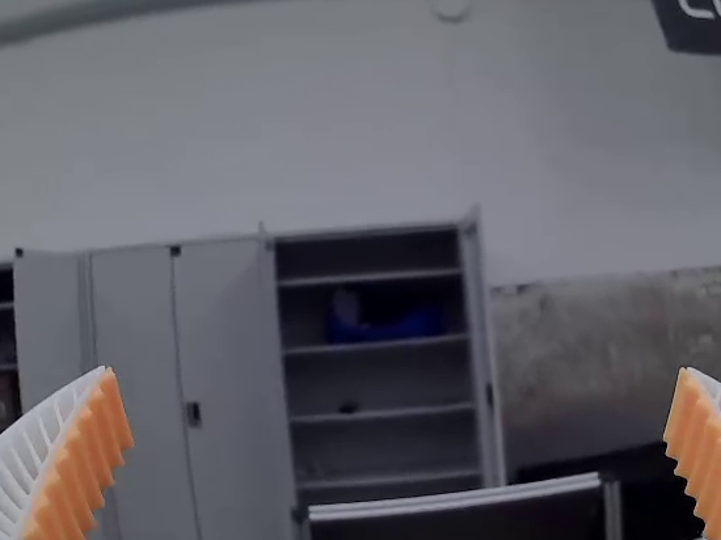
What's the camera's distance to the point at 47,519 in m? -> 0.08 metres.
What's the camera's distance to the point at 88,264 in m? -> 3.52 metres.
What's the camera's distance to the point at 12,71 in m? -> 3.85 metres.
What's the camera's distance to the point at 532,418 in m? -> 3.92 metres.
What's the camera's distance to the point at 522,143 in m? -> 3.95 metres.
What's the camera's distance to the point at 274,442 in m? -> 3.39 metres.
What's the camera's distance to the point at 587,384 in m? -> 3.94 metres.
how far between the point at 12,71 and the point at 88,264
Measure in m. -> 1.48 metres.
